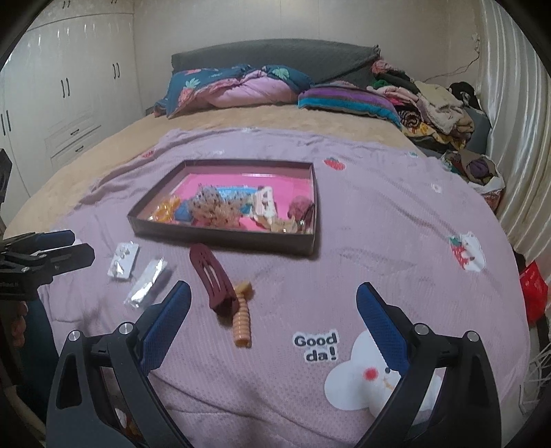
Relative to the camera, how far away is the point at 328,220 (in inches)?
13.12

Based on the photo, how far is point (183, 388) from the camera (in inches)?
5.96

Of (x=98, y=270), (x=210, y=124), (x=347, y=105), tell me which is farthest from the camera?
(x=347, y=105)

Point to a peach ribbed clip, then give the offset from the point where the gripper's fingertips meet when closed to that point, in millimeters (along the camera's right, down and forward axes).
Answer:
[242,321], offset (-34, 64, 78)

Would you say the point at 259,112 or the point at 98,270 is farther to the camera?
the point at 259,112

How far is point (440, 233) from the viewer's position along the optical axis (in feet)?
0.966

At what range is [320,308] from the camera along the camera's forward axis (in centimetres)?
22.2

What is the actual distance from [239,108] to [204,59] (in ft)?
3.992

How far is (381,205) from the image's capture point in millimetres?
358

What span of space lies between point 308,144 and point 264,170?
0.226m

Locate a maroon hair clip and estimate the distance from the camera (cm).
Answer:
(212, 272), 25.2 cm

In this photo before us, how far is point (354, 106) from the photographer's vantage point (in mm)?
1006

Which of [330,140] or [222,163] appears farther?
[330,140]

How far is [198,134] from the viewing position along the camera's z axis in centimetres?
66.3

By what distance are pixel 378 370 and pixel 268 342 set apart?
0.123 m

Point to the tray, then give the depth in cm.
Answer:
(220, 238), 28.2 cm

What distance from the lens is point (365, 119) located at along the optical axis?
983 millimetres

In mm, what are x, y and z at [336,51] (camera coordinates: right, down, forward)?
(595, -1660, 1426)

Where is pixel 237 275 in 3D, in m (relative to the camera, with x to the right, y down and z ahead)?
(-0.046, 0.062, 0.257)

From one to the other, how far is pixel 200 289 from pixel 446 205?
505 mm
